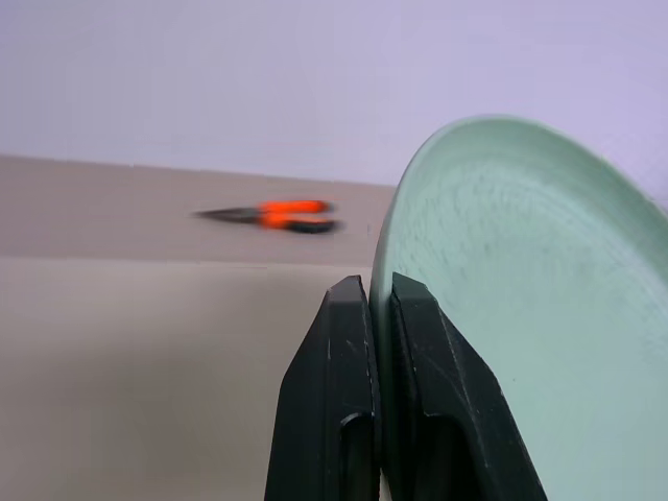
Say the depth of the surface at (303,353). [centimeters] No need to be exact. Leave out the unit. 7
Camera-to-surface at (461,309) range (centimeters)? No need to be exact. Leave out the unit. 13
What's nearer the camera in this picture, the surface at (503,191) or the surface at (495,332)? surface at (495,332)
